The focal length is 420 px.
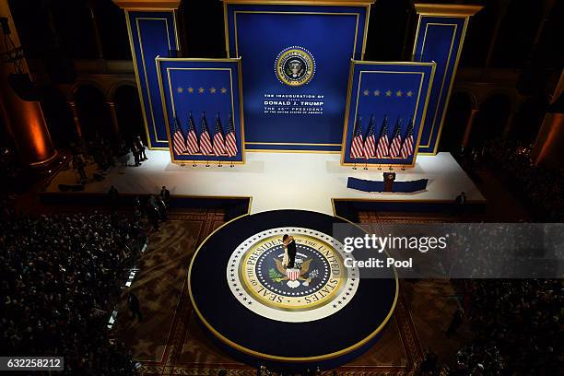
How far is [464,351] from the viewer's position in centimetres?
933

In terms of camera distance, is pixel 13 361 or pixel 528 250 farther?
pixel 528 250

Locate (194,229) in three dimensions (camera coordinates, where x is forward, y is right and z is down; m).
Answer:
(14.04, -2.91, 1.40)

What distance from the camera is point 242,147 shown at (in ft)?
55.1

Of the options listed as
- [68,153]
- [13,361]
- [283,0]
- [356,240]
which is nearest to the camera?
[13,361]

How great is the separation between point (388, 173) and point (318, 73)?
4.77 meters

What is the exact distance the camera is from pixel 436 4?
14789 millimetres

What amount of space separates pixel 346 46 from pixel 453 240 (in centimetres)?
808

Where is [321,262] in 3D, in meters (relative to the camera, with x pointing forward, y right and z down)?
(11.45, 1.07, 2.02)

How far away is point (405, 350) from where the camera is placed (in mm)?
10078

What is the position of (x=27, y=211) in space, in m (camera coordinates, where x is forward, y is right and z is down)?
(14.85, -9.02, 0.83)

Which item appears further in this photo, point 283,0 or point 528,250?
point 283,0

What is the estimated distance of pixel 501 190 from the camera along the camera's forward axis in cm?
1622

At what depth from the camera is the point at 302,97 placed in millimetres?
16766

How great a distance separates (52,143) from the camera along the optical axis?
57.1 ft

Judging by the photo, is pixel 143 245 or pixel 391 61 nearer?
pixel 143 245

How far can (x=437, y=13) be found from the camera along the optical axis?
1488 centimetres

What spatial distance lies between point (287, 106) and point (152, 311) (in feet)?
31.3

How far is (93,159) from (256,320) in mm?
10980

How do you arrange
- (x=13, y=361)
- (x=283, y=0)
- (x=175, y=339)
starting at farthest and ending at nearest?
(x=283, y=0), (x=175, y=339), (x=13, y=361)

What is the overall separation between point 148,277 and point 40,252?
2.88 m

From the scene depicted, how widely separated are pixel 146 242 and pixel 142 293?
7.01 feet

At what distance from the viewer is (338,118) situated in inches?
675
